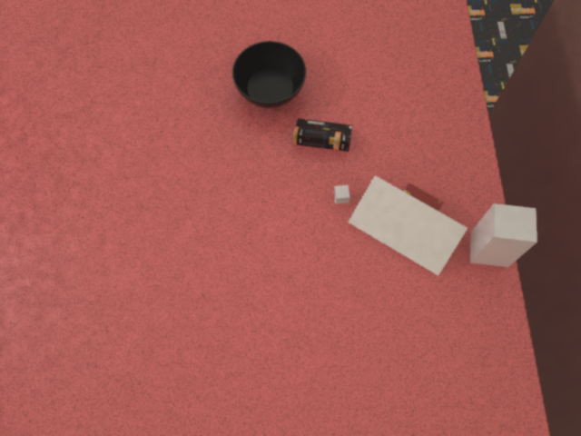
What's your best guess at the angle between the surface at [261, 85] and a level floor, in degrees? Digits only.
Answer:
0
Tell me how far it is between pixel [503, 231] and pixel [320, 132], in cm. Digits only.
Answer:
34
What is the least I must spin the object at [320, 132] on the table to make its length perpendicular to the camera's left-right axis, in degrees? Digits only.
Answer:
81
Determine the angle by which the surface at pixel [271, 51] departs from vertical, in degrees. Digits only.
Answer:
20
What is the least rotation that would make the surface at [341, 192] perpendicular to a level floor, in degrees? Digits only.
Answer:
90
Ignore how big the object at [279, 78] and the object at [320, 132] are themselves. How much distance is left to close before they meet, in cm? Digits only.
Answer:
3
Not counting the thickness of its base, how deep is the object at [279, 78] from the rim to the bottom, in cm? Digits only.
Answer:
5
